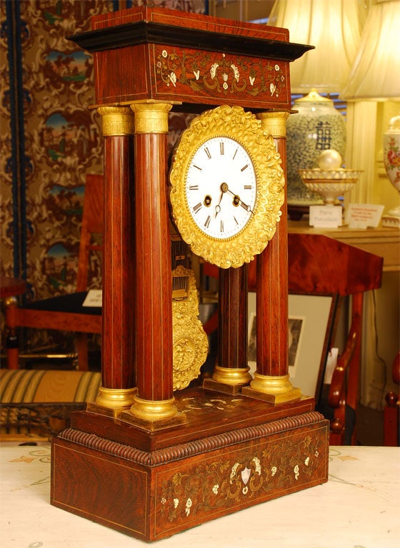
Is the price tag card located at (363, 215) out past 1 m from the camera?
Answer:
Yes
Going by depth from the camera, is the fluted column located at (152, 265) the nearer one relative to the spot at (358, 148)?
Answer:
Yes
How much farther than the wooden clock case located at (136, 403) is the spot at (343, 33) from the camera (metres)? Just the number.
Answer:
1.12
How long would a straight line from the fluted column located at (152, 265) to the wooden clock case located at (136, 403) be (metres)? Just the number.
Answer:
0.14
Less than 3 m between the lens and the stepped wooden base located at (186, 467)?
Answer:
Yes
From where this photo was taken, how far away is the spot at (258, 146) (metres)? Just the number.
Answer:
1.36
please estimate depth for the spot at (247, 394)
I need it in metres. Just the number.
Answer:
1.41
